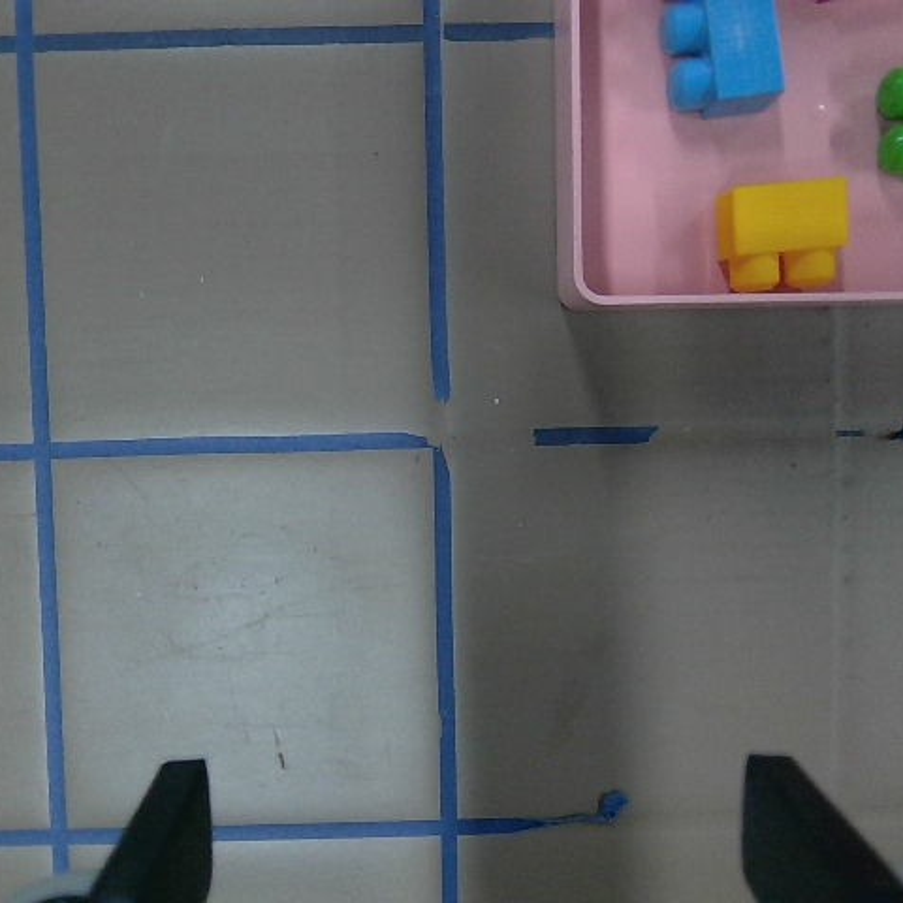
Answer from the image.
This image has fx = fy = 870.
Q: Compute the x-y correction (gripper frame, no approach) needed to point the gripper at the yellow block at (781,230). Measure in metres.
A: Right by 0.187 metres, then up by 0.144 metres
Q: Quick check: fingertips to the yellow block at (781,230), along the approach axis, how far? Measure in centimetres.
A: 33.9 centimetres
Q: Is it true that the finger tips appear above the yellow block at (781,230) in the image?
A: No
